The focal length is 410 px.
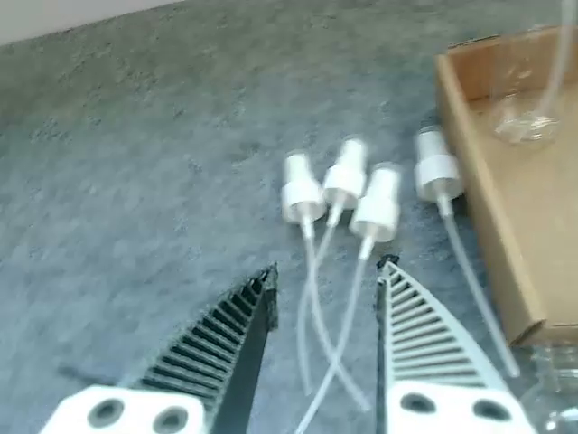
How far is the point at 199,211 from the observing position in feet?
0.871

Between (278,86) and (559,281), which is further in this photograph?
(278,86)

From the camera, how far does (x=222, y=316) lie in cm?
10.9

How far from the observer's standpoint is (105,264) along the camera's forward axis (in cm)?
26.3

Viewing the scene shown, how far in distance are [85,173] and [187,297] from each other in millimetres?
143

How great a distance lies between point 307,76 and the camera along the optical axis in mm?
303

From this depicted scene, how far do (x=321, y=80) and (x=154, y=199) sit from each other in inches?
5.76

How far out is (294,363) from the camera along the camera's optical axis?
8.06 inches

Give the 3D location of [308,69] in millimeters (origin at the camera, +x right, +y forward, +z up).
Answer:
(15, 307, 110)

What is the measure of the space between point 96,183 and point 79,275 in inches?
2.85

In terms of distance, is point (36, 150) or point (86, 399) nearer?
point (86, 399)

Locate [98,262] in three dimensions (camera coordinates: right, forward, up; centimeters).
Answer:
(-12.3, 26.5, -3.0)

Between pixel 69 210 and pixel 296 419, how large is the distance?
214 millimetres

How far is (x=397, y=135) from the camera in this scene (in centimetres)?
25.8

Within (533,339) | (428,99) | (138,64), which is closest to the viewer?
(533,339)

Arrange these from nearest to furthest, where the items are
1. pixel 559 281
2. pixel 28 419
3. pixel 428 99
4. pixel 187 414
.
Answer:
pixel 187 414 → pixel 559 281 → pixel 28 419 → pixel 428 99

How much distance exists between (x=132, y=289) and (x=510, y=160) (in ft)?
0.762

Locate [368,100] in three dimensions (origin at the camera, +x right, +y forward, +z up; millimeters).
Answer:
(55, 277, 78)

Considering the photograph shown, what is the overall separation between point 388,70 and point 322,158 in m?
0.084

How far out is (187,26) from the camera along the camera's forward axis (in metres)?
0.371

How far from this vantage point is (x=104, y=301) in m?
0.249

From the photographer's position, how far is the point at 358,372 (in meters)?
0.196
